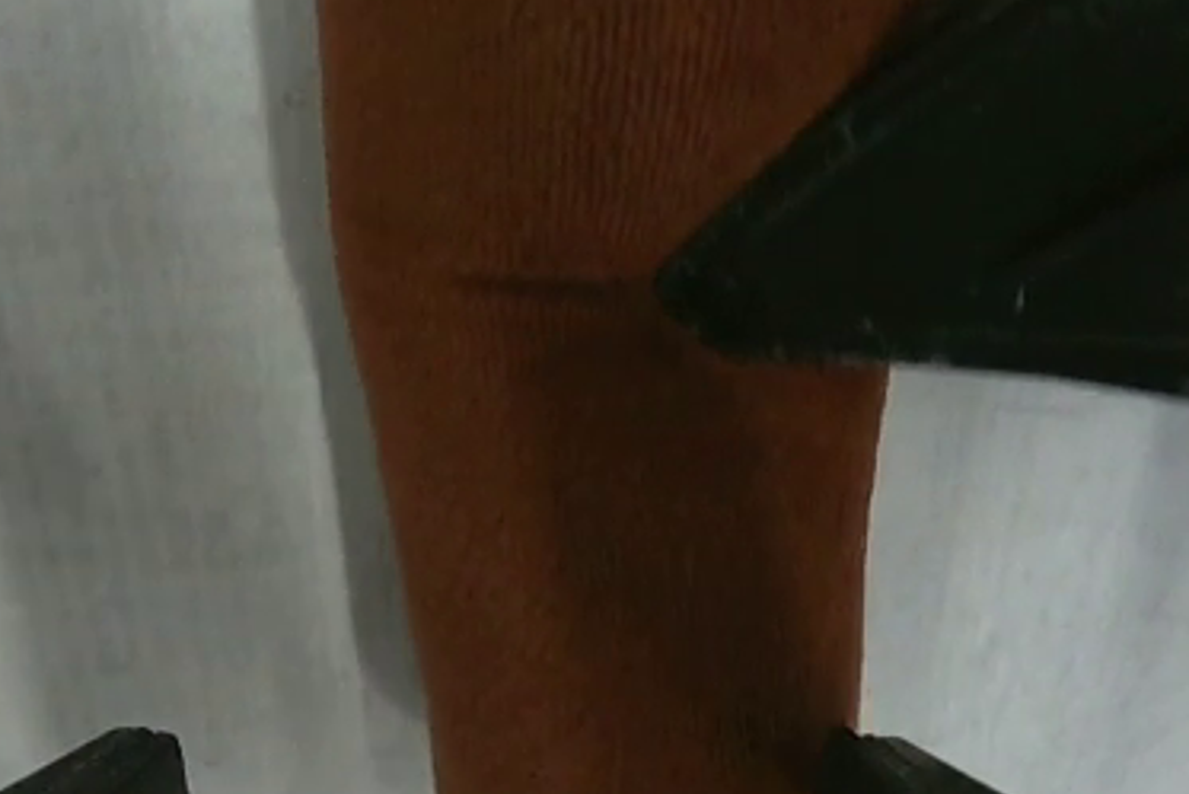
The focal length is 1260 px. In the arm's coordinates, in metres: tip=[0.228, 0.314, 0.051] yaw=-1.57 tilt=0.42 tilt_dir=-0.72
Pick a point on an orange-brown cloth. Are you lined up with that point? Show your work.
Orange-brown cloth: pixel (584, 20)
Where the gripper would land: (472, 727)
Error right in the picture ≈ 0.011 m
Error up in the picture ≈ 0.078 m
Picture right, in the arm's axes = (cos(yaw), sin(yaw)) = (cos(-1.57), sin(-1.57)) = (0.001, -1.000)
Picture up, in the arm's axes = (-sin(yaw), cos(yaw)) = (1.000, 0.001)
Move = error right × picture right + error up × picture up = 0.011 × (0.001, -1.000) + 0.078 × (1.000, 0.001) = (0.078, -0.011) m
New position = tip + move = (0.228, 0.314) + (0.078, -0.011) = (0.306, 0.303) m
Distance to move = √(0.078² + (-0.011)²) = 0.079 m
Lined up (within 0.02 m)? 0.079 ≥ 0.02, so no
